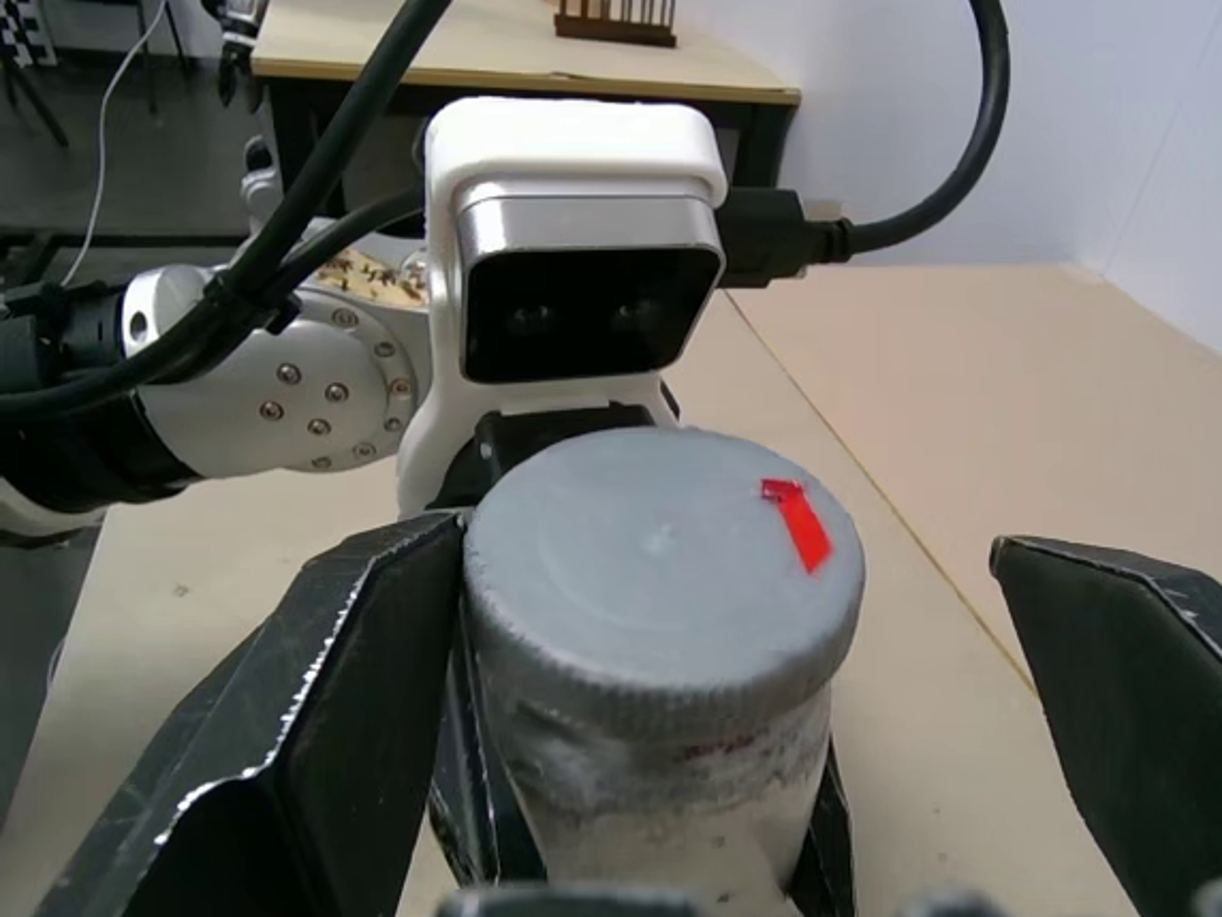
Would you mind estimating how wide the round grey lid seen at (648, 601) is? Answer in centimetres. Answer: Around 4.4 cm.
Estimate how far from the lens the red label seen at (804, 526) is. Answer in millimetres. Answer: Around 101 mm.
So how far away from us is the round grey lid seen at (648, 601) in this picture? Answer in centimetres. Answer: Around 8.9 cm.
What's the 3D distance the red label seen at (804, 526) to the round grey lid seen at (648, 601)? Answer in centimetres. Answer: Around 2.3 cm.
